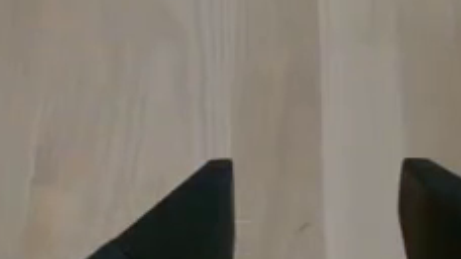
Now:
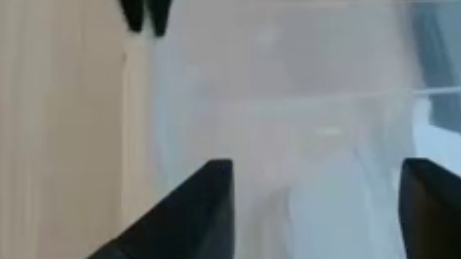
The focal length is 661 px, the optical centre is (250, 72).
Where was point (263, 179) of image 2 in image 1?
out of view
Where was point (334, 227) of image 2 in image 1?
out of view
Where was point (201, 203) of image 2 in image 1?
on the gripper
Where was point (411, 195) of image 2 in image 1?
on the gripper
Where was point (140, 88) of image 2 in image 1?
out of view
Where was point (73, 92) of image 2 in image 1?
out of view
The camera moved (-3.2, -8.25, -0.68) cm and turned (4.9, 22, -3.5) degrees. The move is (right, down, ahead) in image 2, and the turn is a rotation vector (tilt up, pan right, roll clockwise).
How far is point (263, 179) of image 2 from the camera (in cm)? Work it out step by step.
Same point in image 1: out of view, so can't triangulate
Estimated depth ~ 43.4 cm
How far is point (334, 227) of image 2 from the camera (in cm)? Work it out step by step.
Same point in image 1: out of view, so can't triangulate
Estimated depth ~ 38.7 cm
